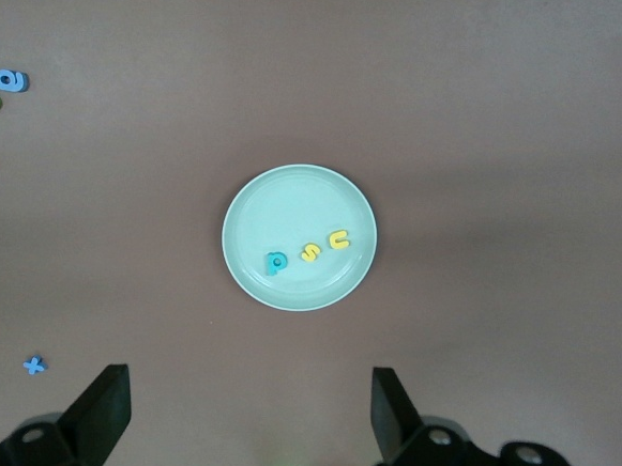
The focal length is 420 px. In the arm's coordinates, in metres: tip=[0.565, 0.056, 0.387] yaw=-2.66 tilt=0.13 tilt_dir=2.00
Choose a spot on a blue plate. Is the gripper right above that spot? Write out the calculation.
Blue plate: at (292, 207)
Going straight down, the gripper lands at: (272, 198)
Offset right in the picture ≈ 0.026 m
Offset up in the picture ≈ -0.013 m
Picture right, in the arm's axes = (cos(yaw), sin(yaw)) = (cos(-2.66), sin(-2.66)) = (-0.886, -0.463)
Picture up, in the arm's axes = (-sin(yaw), cos(yaw)) = (0.463, -0.886)
Move = offset right * picture right + offset up * picture up = 0.026 * (-0.886, -0.463) + (-0.013) * (0.463, -0.886) = (-0.029, -0.001) m
Goal = tip + move = (0.565, 0.056) + (-0.029, -0.001) = (0.536, 0.055) m
Distance to move = sqrt((-0.029)^2 + (-0.001)^2) = 0.029 m
Lined up (within 0.02 m)? 0.029 >= 0.02, so no
